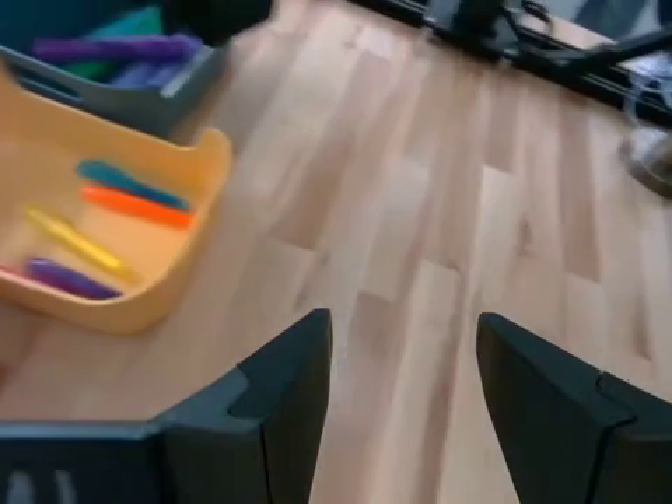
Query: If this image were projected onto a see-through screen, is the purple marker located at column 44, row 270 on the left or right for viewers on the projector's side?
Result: Left
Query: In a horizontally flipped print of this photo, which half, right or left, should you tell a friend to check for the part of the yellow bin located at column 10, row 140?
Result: Right
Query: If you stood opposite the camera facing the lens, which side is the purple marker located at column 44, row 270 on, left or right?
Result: Right
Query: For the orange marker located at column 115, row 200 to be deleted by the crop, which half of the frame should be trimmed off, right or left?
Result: Left
